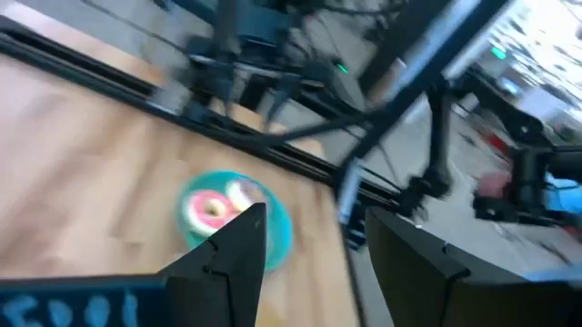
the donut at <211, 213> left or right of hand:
left
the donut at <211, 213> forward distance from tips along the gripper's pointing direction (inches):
12.5
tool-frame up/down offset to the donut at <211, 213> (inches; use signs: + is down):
6.8
